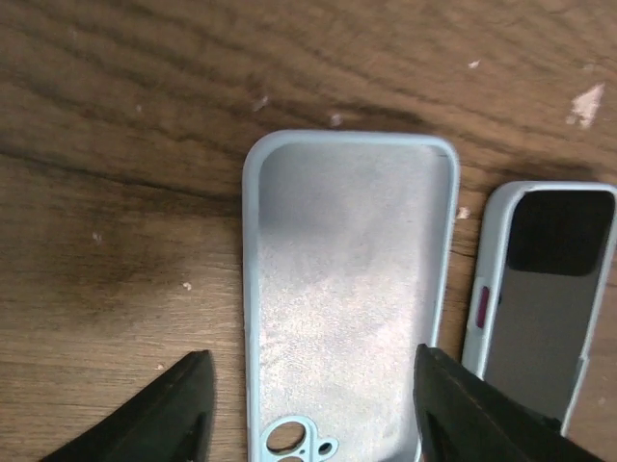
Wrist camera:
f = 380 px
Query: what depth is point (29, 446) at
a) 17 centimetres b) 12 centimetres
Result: b)
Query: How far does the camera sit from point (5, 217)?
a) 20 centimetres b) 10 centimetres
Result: b)
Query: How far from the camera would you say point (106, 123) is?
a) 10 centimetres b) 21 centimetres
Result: a)
